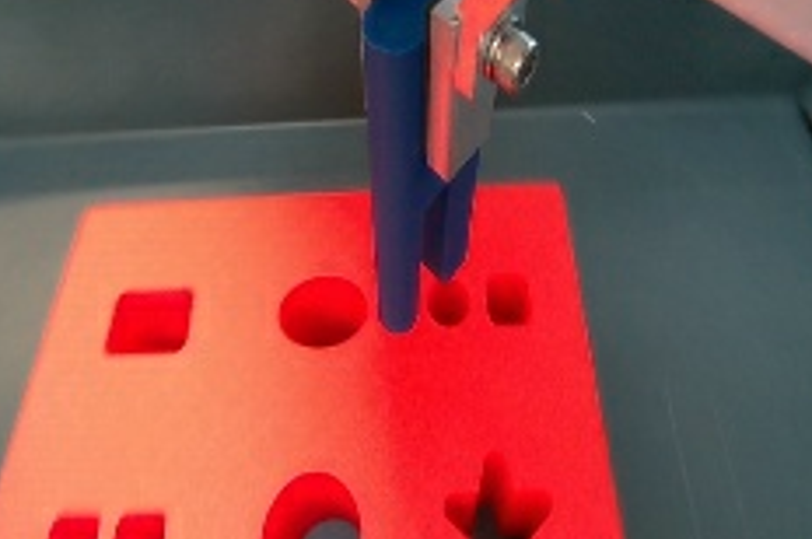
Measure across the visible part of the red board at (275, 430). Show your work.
Real span ≈ 22.7 cm
Edge pixels: (15, 430), (603, 430)
Span in pixels = 603 - 15 = 588 px
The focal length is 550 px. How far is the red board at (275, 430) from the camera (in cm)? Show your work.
Distance from the camera = focal length · real span / span in pixels = 550 · 22.7 / 588 = 21.2 cm
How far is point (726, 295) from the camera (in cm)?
28.1
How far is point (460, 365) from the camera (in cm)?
21.7
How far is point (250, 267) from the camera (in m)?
0.243
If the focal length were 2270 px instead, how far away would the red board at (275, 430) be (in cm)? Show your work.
Distance from the camera = focal length · real span / span in pixels = 2270 · 22.7 / 588 = 87.6 cm
